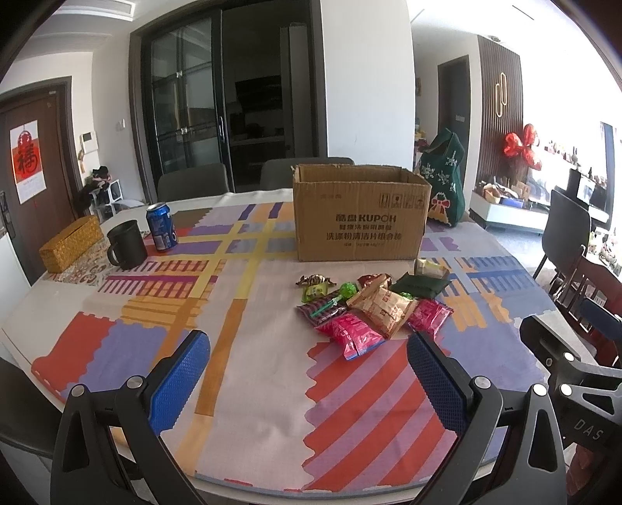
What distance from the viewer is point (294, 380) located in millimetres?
245

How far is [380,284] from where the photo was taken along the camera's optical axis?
316mm

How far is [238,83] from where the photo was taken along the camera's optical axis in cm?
217.5

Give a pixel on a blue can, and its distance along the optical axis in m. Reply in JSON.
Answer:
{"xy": [161, 226], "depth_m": 0.478}

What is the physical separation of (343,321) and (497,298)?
0.970ft

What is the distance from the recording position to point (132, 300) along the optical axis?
0.362m

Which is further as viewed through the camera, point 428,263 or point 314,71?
point 314,71

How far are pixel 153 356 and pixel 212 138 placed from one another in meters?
1.761

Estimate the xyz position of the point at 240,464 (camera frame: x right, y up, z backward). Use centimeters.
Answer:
(-6.5, -18.9, -16.0)

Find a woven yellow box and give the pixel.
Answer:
(72, 243)

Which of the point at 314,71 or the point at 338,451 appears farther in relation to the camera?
the point at 314,71

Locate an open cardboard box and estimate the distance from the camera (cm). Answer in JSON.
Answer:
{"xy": [360, 218], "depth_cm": 38.5}

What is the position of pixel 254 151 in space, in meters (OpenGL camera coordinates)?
(-0.682, 1.424, -2.735)

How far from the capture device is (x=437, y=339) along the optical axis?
0.275 m

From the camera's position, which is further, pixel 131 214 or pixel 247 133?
pixel 247 133

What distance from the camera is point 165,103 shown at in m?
1.353

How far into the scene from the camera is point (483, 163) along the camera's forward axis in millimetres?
1974

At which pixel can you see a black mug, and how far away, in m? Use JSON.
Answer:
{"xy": [126, 245], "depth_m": 0.430}

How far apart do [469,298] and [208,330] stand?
1.354ft

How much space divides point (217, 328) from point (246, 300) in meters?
0.067

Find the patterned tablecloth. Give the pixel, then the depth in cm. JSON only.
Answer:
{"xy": [249, 381], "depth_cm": 24.3}

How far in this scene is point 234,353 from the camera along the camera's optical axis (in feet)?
0.907
